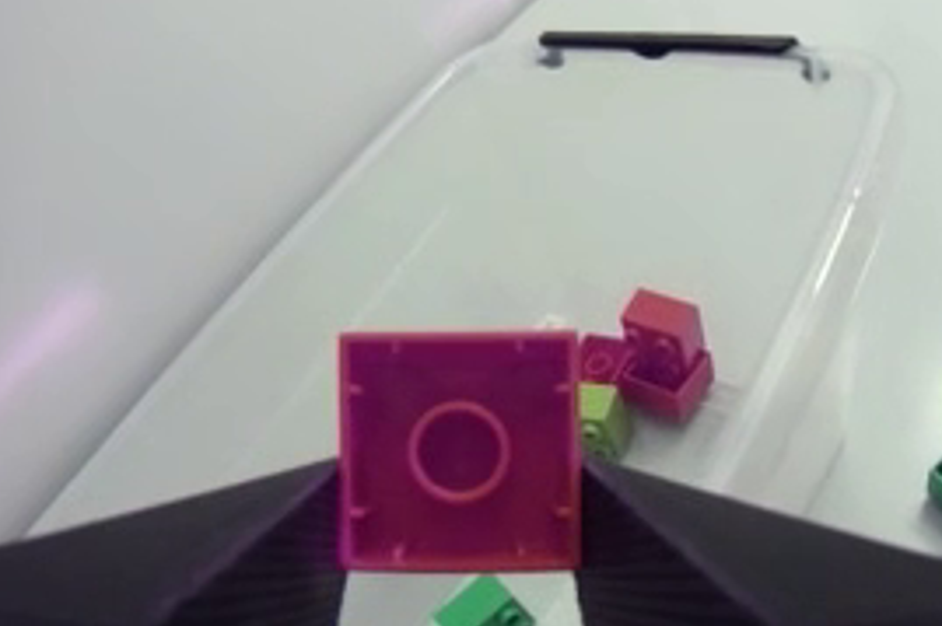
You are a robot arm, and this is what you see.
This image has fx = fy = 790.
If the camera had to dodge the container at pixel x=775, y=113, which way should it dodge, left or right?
left
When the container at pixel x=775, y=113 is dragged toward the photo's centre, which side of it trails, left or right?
right
